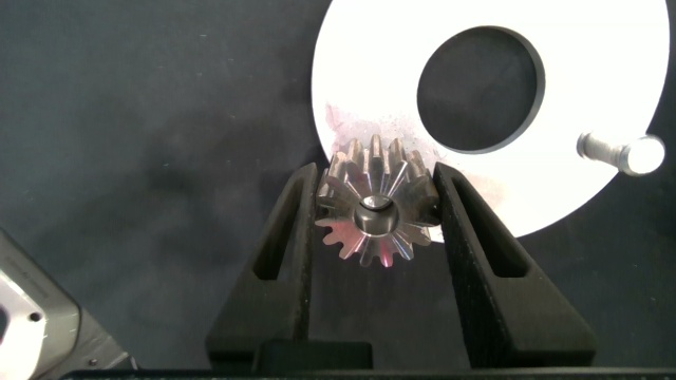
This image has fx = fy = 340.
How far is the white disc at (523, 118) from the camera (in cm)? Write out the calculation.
Physical span ≈ 13.5 cm
Endpoints: (315, 118), (651, 118)
Span in the image = 651 - 315 = 336 px
Depth = focal length * physical span / span in the image = 340 * 13.5 / 336 = 13.7 cm
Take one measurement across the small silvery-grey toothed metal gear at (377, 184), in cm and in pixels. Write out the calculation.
Physical span ≈ 4.2 cm
Endpoints: (375, 255), (380, 137)
Span in the image = sqrt((380 - 375)^2 + (255 - 137)^2) = 118 px
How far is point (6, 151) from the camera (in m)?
0.17
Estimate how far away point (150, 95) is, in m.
0.16
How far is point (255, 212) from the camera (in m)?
0.17
